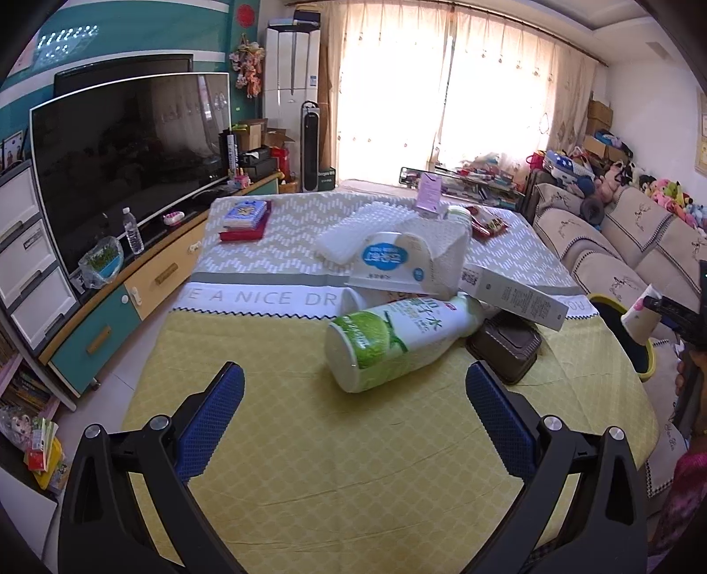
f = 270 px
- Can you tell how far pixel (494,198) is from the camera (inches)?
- ~89.9 inches
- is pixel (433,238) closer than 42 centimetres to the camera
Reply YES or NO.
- YES
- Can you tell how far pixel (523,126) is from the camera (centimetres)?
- ~202.0 centimetres
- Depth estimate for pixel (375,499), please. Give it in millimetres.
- ~146 millimetres
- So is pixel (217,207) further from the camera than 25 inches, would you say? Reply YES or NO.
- NO
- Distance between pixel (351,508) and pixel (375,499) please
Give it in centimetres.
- ~1.9 centimetres
